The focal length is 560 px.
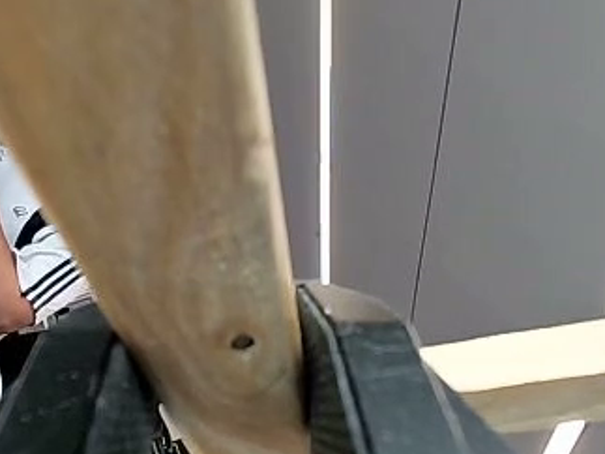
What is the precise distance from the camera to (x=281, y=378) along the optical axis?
7.8 cm

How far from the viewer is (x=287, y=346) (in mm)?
75

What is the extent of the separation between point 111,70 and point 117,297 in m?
0.028

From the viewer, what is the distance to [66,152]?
2.13 inches

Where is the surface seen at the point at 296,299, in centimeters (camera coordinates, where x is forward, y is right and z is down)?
(8.0, -0.1, 1.0)

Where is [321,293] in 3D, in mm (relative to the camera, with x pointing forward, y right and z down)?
(79, 2, 9)

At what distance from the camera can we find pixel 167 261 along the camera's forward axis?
0.063m

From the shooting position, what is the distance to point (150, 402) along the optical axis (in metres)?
0.079

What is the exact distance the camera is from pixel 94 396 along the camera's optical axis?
0.198 feet

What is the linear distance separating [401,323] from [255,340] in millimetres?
19

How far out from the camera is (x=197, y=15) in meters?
0.049

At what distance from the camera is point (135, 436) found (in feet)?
0.228

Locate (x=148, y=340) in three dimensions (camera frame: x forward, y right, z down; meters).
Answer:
(0.070, -0.020, 0.015)

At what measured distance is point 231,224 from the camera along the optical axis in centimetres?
6.1
